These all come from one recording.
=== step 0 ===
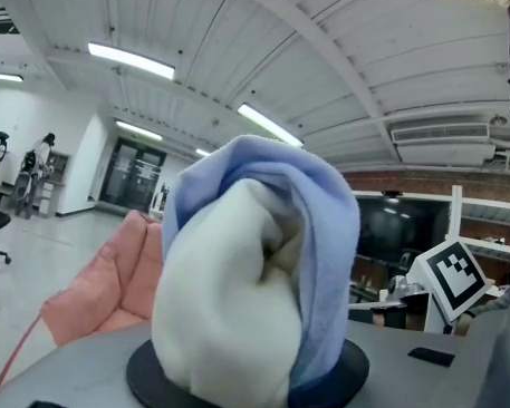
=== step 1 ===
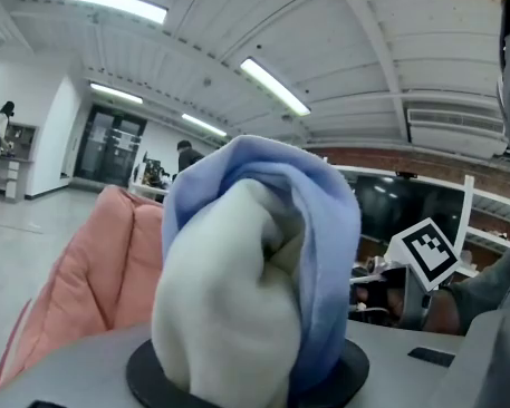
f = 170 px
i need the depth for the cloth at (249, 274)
0.06 m

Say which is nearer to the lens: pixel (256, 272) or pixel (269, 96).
Pixel (256, 272)

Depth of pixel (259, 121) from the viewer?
3.78 m

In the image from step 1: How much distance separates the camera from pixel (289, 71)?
2.08 m

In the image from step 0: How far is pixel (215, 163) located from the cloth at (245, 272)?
0.05 m

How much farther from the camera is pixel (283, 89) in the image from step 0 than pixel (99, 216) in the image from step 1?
1.80 m

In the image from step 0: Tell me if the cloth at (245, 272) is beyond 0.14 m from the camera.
Nope

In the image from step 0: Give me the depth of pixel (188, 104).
2.94 m

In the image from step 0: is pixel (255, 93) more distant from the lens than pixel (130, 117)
Nope

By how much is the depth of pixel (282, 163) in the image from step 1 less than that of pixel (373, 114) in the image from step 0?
1.72 m

